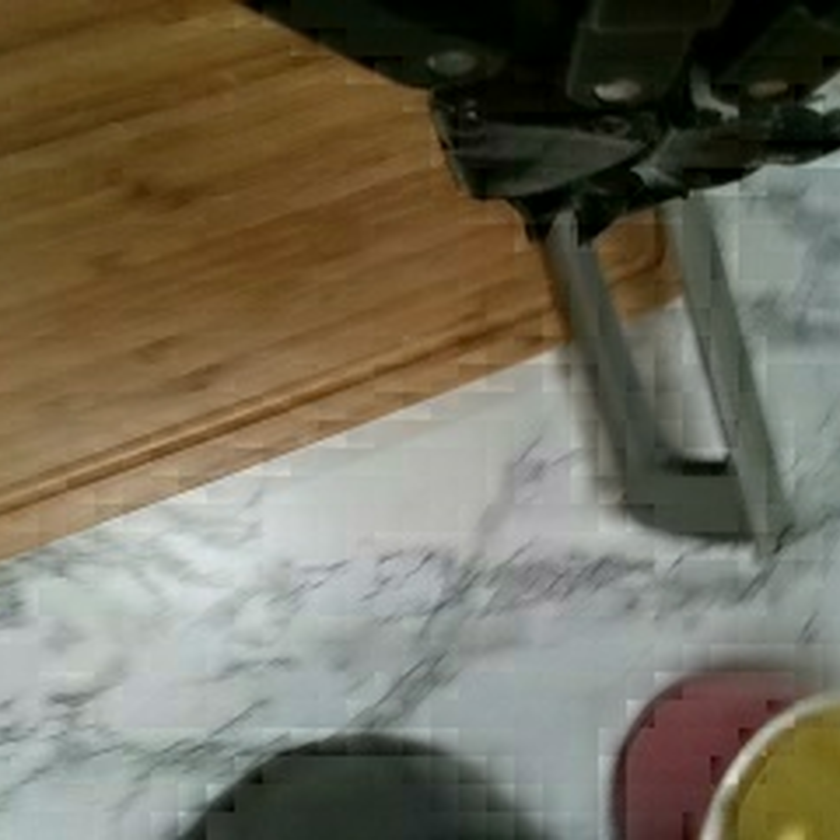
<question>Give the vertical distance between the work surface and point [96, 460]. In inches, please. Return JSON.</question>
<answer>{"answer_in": 0.7}</answer>
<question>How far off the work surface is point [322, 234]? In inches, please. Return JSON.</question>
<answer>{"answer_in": 0.7}</answer>
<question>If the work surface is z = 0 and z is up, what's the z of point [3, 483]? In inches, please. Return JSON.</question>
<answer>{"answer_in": 0.6}</answer>
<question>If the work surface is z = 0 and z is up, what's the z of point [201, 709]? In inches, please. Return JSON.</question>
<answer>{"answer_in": 0.0}</answer>
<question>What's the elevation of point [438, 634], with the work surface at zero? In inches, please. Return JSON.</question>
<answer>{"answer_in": 0.0}</answer>
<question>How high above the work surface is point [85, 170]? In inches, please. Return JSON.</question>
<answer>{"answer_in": 0.6}</answer>
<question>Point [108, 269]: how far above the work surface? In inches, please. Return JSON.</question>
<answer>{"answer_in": 0.7}</answer>
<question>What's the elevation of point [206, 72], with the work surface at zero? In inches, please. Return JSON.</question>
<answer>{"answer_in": 0.7}</answer>
